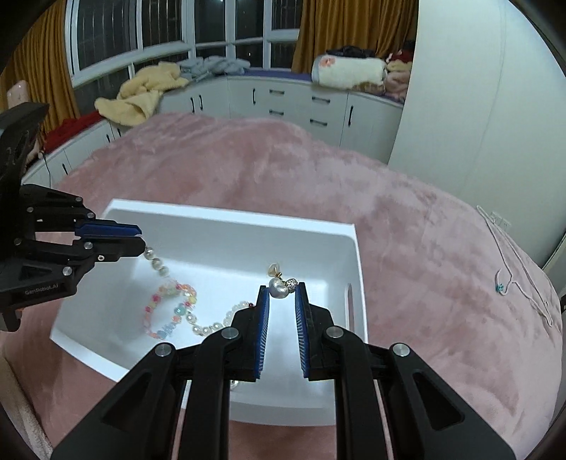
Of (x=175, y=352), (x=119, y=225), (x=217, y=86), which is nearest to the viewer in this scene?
(x=175, y=352)

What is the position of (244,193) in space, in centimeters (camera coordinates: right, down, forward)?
(-6.7, -7.4, 36.9)

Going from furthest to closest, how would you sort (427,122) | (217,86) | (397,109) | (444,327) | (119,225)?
(217,86), (397,109), (427,122), (444,327), (119,225)

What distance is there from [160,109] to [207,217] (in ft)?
4.803

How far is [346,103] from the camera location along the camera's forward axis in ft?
3.679

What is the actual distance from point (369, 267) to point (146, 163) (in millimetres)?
572

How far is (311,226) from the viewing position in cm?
21.1

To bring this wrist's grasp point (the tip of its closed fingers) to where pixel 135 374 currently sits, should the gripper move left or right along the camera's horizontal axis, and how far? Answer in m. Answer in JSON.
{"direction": "left", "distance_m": 0.052}

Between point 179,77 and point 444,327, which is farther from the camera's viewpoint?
point 179,77

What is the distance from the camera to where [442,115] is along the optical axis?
62.0 cm

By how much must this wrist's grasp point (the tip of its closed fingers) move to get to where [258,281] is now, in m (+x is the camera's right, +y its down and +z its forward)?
(-0.033, 0.023, 0.146)

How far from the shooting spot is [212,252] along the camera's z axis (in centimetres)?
24.9

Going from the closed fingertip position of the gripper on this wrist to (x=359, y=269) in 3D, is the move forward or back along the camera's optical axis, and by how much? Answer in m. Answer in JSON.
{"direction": "forward", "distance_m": 0.057}

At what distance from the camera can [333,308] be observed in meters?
0.242

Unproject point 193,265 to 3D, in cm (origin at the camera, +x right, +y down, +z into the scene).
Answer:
(-12.1, 4.1, 27.5)

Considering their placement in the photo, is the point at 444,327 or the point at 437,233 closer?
the point at 444,327

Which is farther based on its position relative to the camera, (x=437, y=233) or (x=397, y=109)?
(x=397, y=109)

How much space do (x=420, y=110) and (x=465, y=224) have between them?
633mm

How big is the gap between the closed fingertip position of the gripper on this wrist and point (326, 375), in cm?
6.6

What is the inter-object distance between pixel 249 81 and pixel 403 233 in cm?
166.7

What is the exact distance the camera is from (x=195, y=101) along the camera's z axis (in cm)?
134.1

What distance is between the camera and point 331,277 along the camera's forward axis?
262 millimetres

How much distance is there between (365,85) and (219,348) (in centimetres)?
136.3

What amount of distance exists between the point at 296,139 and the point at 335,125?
96.3 centimetres

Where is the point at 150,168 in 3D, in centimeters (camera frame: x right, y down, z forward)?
(-31.3, -15.8, 42.9)

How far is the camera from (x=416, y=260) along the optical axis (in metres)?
0.292

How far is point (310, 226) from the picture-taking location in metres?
0.211
